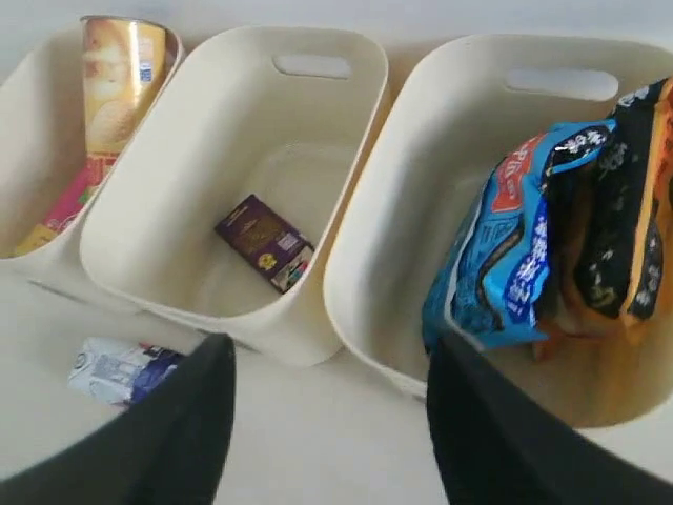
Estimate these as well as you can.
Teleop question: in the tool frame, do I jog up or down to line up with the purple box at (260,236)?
down

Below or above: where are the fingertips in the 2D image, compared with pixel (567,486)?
above

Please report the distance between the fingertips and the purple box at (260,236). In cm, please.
35.1

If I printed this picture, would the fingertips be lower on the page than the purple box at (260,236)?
yes

